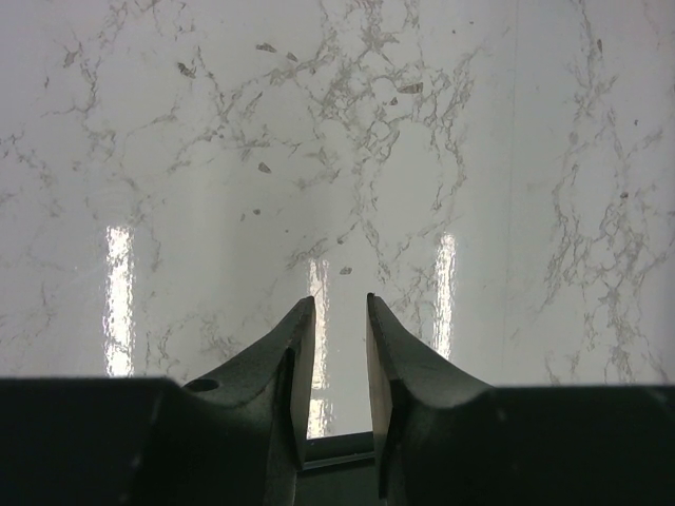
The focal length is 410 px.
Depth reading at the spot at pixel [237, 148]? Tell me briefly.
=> Somewhere near 30.8 centimetres.
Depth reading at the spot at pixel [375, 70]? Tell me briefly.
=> Somewhere near 34.4 centimetres.
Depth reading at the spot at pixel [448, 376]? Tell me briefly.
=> Somewhere near 7.8 centimetres.
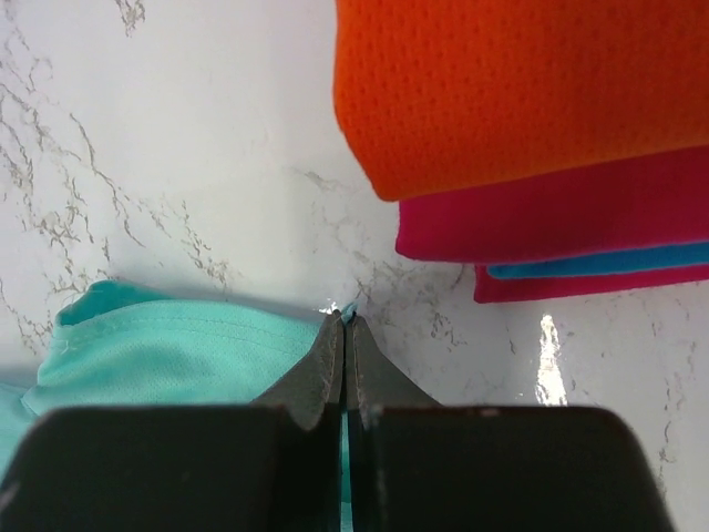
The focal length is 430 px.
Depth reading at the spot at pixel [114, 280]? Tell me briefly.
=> Somewhere near 19.1 centimetres.
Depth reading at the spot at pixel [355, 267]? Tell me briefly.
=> Somewhere near 15.6 centimetres.
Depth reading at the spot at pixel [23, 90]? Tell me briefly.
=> Somewhere near 20.2 centimetres.
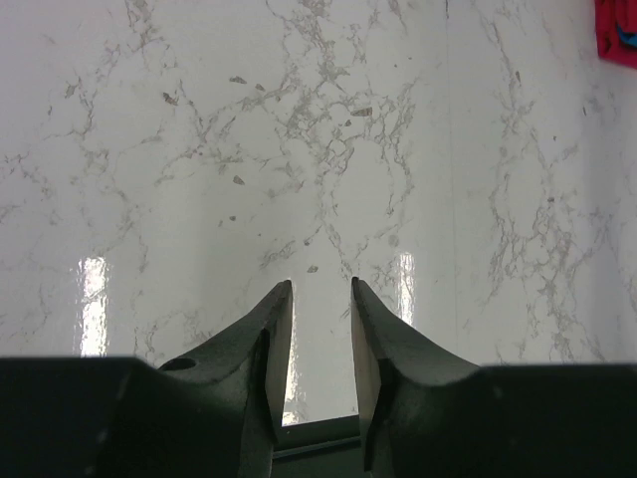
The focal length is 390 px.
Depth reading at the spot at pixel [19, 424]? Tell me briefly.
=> Somewhere near 3.1 centimetres.
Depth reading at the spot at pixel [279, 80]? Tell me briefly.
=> Somewhere near 36.4 centimetres.
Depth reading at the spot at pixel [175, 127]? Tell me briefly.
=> Somewhere near 32.5 centimetres.
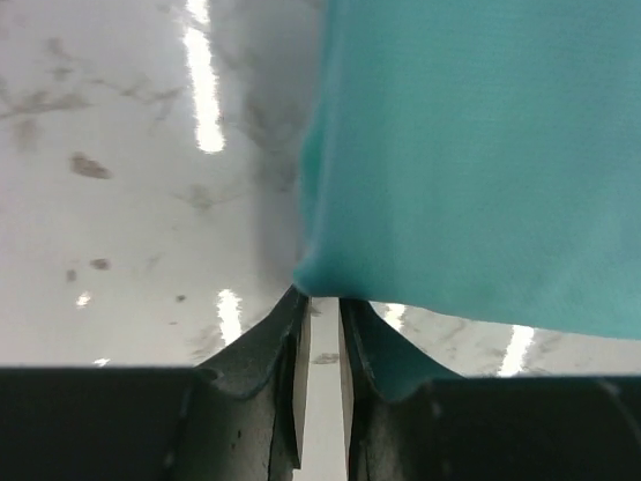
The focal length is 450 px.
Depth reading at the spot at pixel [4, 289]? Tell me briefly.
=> Somewhere near 14.8 centimetres.
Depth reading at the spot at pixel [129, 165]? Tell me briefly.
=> Somewhere near 12.6 centimetres.
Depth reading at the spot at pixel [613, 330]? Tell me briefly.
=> Somewhere near 16.1 centimetres.
